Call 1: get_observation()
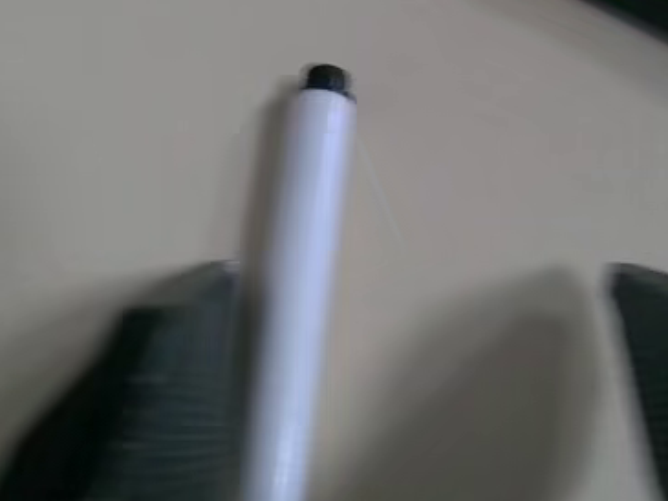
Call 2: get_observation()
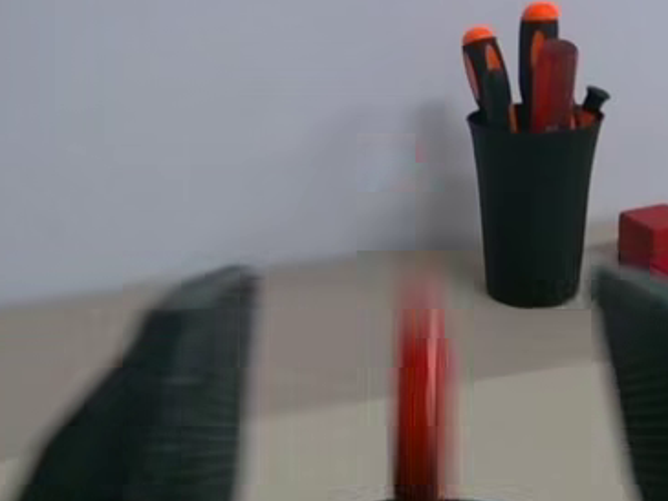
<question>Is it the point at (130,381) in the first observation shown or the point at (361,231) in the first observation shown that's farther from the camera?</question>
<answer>point at (361,231) in the first observation shown</answer>
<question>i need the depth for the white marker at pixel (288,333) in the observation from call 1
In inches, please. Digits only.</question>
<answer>3.7</answer>
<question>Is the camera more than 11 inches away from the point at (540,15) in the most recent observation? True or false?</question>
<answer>true</answer>
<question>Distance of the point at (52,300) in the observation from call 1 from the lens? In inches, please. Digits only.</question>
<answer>3.7</answer>
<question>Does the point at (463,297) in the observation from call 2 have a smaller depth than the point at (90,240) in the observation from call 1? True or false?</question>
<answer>false</answer>
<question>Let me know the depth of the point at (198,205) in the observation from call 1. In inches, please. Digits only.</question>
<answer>3.9</answer>
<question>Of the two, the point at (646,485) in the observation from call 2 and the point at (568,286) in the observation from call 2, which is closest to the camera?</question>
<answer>point at (646,485) in the observation from call 2</answer>
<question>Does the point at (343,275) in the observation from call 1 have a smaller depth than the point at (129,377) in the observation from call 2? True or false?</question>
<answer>false</answer>
